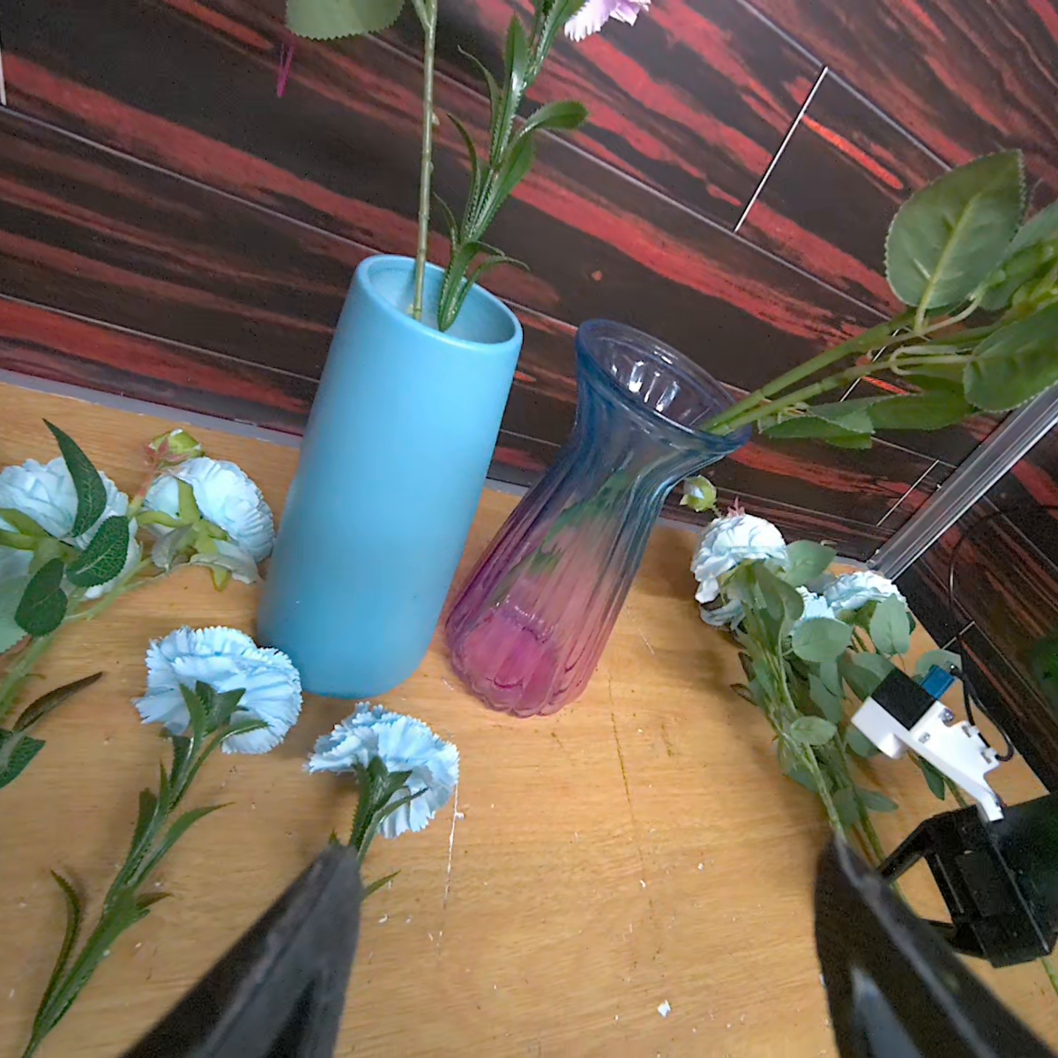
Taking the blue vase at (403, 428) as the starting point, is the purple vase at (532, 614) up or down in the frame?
Down.
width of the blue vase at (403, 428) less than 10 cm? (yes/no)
Yes.
